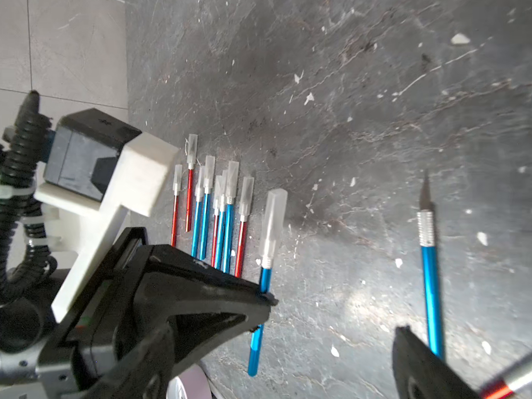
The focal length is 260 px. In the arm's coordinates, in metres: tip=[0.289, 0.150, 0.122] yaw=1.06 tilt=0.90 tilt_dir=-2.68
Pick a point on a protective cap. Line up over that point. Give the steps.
Protective cap: at (192, 143)
Going straight down, the gripper lands at: (408, 270)
Gap right in the picture ~ -0.302 m
Gap up in the picture ~ 0.110 m
Picture right, in the arm's axes = (cos(yaw), sin(yaw)) = (cos(1.06), sin(1.06)) = (0.489, 0.872)
Picture up, in the arm's axes = (-sin(yaw), cos(yaw)) = (-0.872, 0.489)
Move = gap right * picture right + gap up * picture up = -0.302 * (0.489, 0.872) + 0.110 * (-0.872, 0.489) = (-0.244, -0.210) m
Goal = tip + move = (0.289, 0.150) + (-0.244, -0.210) = (0.045, -0.060) m
Length of the move = sqrt((-0.244)**2 + (-0.210)**2) = 0.322 m
Already lined up (within 0.02 m)? 0.322 >= 0.02, so no
